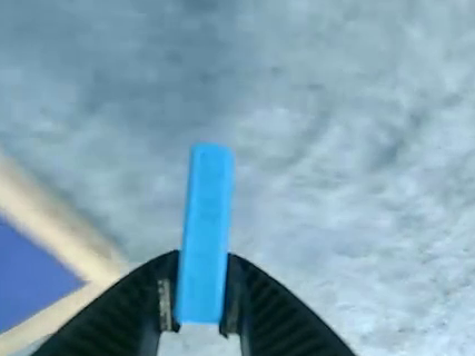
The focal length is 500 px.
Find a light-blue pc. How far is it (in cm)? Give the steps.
Position in the image: (206, 191)
Endpoints: (197, 322), (215, 144)
Size in the image = sqrt((215 - 197)**2 + (322 - 144)**2) = 179 px
Physical size ~ 3.8 cm
Distance = focal length * physical size / size in the image = 500 * 3.8 / 179 = 10.6 cm
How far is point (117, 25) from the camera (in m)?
0.121
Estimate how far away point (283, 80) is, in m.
0.126
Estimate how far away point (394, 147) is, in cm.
13.4
